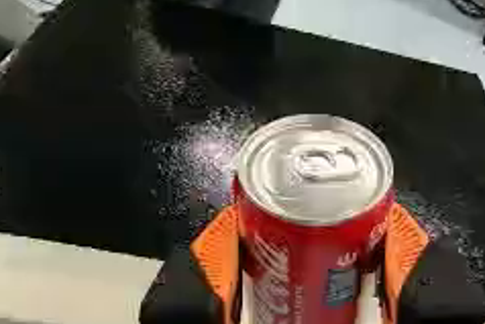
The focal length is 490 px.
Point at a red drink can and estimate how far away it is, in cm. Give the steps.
Location: (312, 247)
Opposite edges: (243, 243), (378, 243)
Size in the image = 378 - 243 = 135 px
Real size ~ 4.7 cm
Distance from the camera = focal length * real size / size in the image = 490 * 4.7 / 135 = 17.1 cm
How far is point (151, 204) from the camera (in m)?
0.325
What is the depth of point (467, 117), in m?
0.514
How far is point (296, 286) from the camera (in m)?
0.176
